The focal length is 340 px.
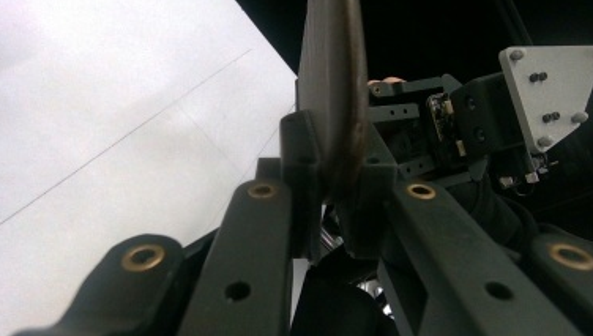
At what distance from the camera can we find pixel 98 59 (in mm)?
264

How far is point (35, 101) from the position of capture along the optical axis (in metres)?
0.214

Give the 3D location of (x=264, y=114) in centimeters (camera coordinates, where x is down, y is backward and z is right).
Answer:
(-6.3, -40.8, -3.8)

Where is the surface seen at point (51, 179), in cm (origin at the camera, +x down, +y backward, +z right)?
(0.6, -20.1, -14.4)

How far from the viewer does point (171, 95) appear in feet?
1.001

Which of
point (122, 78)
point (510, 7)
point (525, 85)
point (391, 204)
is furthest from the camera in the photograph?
point (510, 7)

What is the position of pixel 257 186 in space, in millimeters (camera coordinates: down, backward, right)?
(5, -86, -10)

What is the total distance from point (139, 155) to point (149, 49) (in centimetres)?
11.4

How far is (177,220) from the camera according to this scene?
252mm

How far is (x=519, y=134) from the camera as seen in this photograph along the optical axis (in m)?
0.183

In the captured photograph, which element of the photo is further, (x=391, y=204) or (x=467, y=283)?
(x=391, y=204)

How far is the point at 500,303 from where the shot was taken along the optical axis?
51 millimetres

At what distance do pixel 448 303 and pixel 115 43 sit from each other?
0.313 meters

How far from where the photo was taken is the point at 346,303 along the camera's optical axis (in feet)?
1.150

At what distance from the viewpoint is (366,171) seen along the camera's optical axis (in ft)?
0.271

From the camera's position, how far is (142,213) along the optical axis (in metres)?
0.234

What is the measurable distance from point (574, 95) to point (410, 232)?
16.7cm

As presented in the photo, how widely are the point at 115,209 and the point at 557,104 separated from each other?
263mm

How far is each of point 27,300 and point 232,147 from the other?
203mm

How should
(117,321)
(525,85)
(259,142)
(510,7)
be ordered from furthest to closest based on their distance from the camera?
1. (510,7)
2. (259,142)
3. (525,85)
4. (117,321)

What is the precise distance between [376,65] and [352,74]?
3.647 feet

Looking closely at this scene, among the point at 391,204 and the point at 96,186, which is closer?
the point at 391,204
